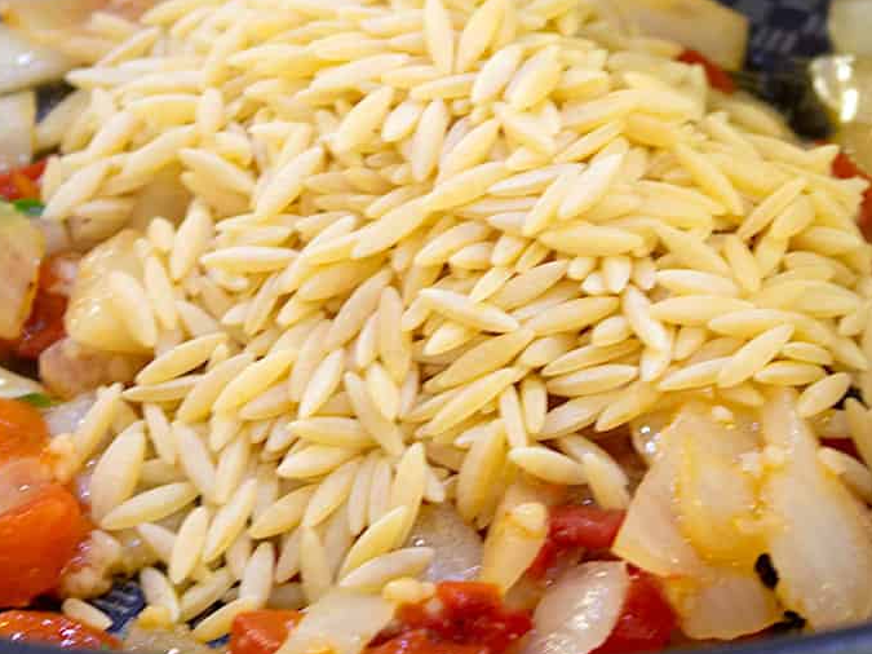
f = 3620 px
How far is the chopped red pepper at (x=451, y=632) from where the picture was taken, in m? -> Approximately 0.380 m.
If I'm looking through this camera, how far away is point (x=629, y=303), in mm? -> Depth: 405 mm.
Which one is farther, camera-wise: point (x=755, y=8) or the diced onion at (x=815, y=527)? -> Point (x=755, y=8) is more distant.
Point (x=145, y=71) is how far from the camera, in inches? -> About 17.5 in.
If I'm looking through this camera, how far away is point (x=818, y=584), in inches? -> I'd say 15.0 in.
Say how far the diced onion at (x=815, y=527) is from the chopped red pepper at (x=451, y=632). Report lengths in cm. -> The distance is about 4.0 cm.
